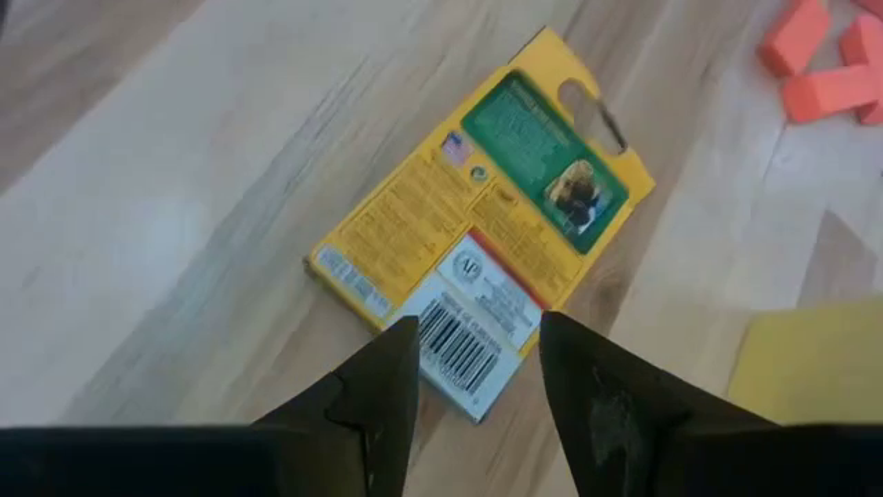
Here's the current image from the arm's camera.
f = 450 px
Q1. does the packet seen at (x=482, y=249) fall within 0.7 inches of gripper tips
(yes/no)
A1. No

